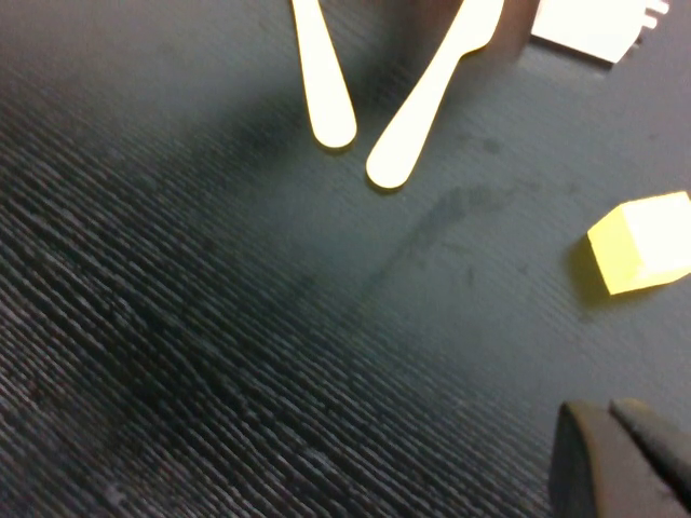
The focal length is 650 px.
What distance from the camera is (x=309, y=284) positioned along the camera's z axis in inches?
12.48

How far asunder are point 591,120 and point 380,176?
126 mm

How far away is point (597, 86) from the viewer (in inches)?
14.70

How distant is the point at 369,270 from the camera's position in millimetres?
323

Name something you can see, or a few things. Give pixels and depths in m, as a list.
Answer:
- yellow cube (641, 242): 0.304 m

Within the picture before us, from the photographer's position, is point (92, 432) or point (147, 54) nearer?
point (92, 432)

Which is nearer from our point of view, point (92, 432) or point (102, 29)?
point (92, 432)

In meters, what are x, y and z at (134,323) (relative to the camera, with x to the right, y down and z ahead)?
(-0.096, 0.023, 0.302)

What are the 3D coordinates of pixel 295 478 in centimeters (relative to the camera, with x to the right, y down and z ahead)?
(-0.6, 2.7, 8.7)

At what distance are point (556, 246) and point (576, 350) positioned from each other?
0.054 m

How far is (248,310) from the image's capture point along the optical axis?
309mm

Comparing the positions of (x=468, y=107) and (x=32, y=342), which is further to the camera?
(x=468, y=107)

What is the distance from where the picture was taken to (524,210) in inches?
13.50

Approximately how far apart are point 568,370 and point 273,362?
0.142m

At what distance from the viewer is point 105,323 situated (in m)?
0.300

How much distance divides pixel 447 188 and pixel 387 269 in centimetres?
5.7

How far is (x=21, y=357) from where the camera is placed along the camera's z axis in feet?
0.956

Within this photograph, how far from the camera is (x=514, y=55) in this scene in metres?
0.374
